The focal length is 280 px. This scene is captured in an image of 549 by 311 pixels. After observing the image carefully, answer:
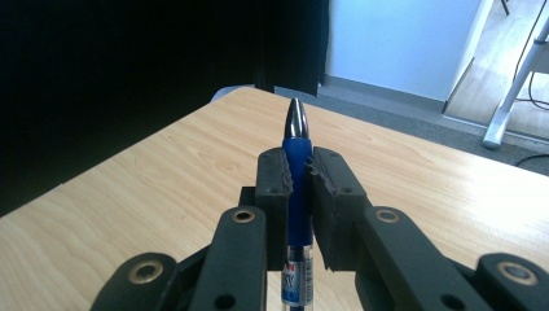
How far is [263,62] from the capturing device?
147.7cm

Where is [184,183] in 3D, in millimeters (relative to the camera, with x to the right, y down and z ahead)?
(-114, 35, 360)

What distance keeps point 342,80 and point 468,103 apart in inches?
28.63

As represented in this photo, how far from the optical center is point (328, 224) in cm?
8.1

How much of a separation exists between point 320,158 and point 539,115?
196.1 cm

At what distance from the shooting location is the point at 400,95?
1.632 meters

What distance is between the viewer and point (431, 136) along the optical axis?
1395 mm

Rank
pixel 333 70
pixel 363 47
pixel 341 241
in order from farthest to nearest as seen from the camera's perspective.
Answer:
pixel 333 70 → pixel 363 47 → pixel 341 241

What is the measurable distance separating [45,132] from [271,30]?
101.2 centimetres

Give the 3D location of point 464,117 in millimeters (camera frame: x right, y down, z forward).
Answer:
(1018, -208, 1487)

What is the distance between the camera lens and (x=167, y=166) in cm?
38.9

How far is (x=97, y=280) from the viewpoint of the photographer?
26.4cm

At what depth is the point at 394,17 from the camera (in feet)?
4.769

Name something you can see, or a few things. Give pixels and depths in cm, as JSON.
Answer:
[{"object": "blue pen", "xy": [298, 175], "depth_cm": 10.2}]

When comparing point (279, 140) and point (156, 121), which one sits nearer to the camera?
point (279, 140)

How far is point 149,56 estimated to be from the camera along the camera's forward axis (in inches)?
40.82

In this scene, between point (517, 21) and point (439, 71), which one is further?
point (517, 21)

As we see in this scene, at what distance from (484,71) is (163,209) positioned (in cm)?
231.1
